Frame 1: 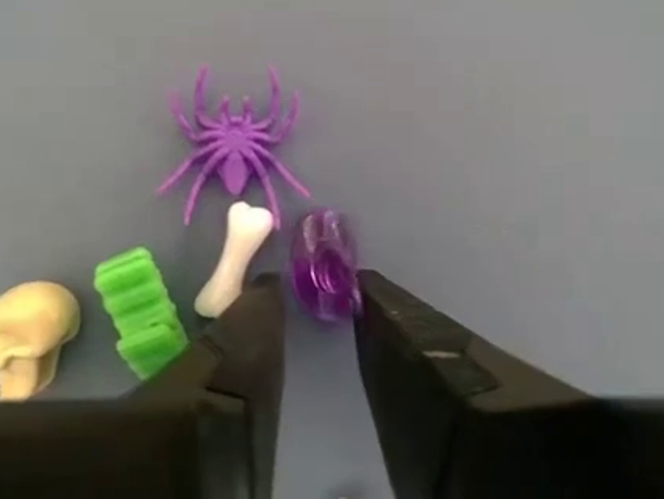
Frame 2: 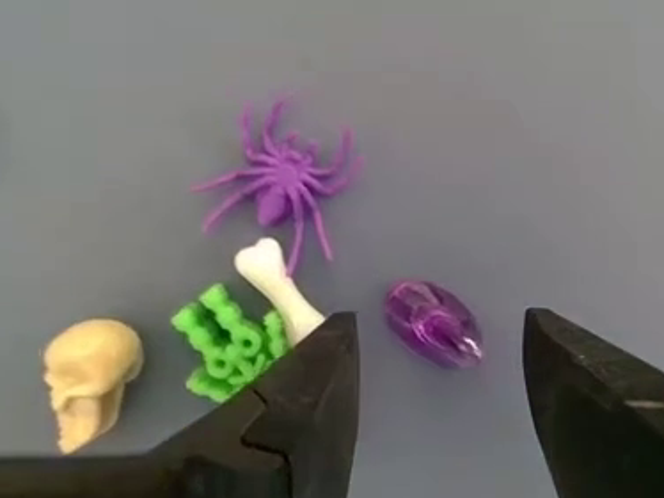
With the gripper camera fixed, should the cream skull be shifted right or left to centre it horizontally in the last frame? right
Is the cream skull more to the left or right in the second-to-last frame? left
